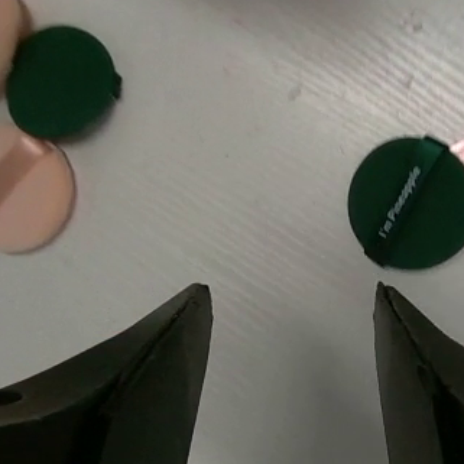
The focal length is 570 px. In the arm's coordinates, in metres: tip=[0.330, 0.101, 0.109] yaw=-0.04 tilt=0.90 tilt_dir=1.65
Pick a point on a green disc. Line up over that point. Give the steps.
Green disc: at (412, 198)
Spot straight below the gripper: (333, 275)
Offset right in the picture ≈ 0.033 m
Offset up in the picture ≈ 0.031 m
Picture right, in the arm's axes = (cos(yaw), sin(yaw)) = (cos(-0.04), sin(-0.04)) = (0.999, -0.040)
Picture up, in the arm's axes = (-sin(yaw), cos(yaw)) = (0.040, 0.999)
Move = offset right × picture right + offset up × picture up = 0.033 × (0.999, -0.040) + 0.031 × (0.040, 0.999) = (0.034, 0.030) m
Target = tip + move = (0.330, 0.101) + (0.034, 0.030) = (0.364, 0.131) m
Length of the move = √(0.034² + 0.030²) = 0.045 m
Lined up before the move (within 0.02 m)? 0.045 ≥ 0.02, so no
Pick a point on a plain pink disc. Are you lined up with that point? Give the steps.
Plain pink disc: at (15, 179)
Spot straight below the gripper: (333, 275)
Offset right in the picture ≈ -0.143 m
Offset up in the picture ≈ 0.040 m
Picture right, in the arm's axes = (cos(yaw), sin(yaw)) = (cos(-0.04), sin(-0.04)) = (0.999, -0.040)
Picture up, in the arm's axes = (-sin(yaw), cos(yaw)) = (0.040, 0.999)
Move = offset right × picture right + offset up × picture up = -0.143 × (0.999, -0.040) + 0.040 × (0.040, 0.999) = (-0.141, 0.046) m
Target = tip + move = (0.330, 0.101) + (-0.141, 0.046) = (0.189, 0.147) m
Length of the move = √((-0.141)² + 0.046²) = 0.148 m
Lined up (within 0.02 m)? 0.148 ≥ 0.02, so no
